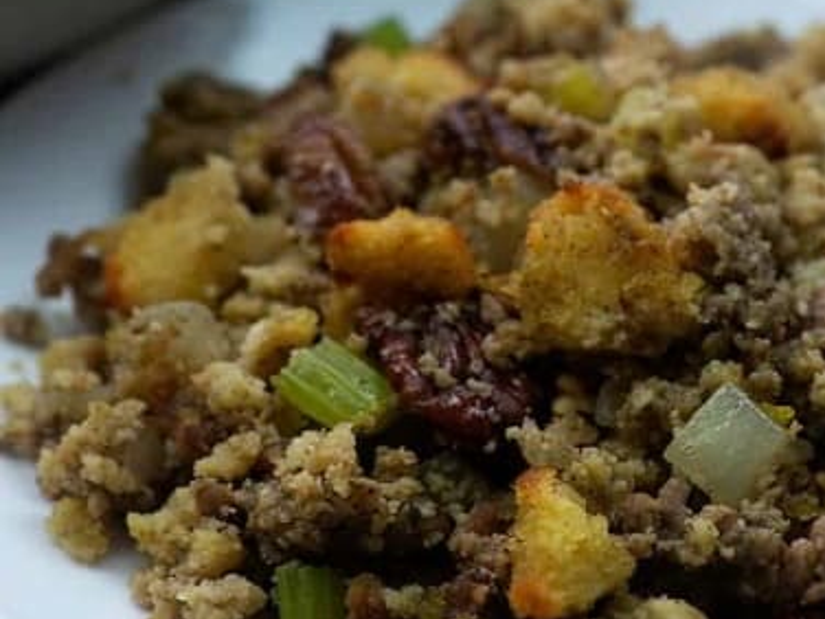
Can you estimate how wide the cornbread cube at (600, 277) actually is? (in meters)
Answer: Best guess: 0.022 m.
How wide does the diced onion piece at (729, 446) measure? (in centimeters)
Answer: 1.4 cm
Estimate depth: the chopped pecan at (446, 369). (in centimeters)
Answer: Roughly 41.9 cm from the viewpoint.
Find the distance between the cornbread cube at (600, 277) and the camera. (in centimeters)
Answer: Depth: 41.8 cm.
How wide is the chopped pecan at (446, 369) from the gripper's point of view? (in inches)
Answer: 0.6 in
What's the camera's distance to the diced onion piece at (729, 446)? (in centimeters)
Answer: It's about 41.2 cm away.
